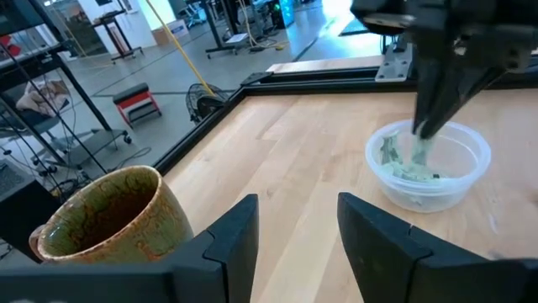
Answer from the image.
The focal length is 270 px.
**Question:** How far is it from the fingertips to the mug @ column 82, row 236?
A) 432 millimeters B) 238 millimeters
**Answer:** B

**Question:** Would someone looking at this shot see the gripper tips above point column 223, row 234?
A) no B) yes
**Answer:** B

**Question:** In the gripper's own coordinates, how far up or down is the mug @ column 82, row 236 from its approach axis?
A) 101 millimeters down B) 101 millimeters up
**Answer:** A

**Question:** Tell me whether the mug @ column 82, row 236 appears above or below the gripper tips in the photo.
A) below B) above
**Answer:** A

